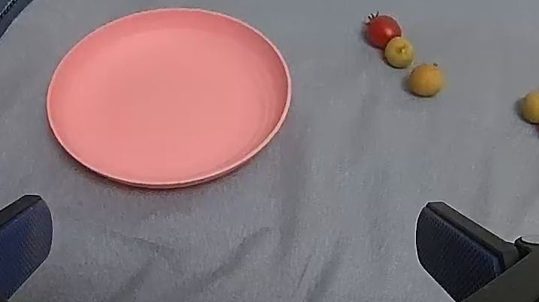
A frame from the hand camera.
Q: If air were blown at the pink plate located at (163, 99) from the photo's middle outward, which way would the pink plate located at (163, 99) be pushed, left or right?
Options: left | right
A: left
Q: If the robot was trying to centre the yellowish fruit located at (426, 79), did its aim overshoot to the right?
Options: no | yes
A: no
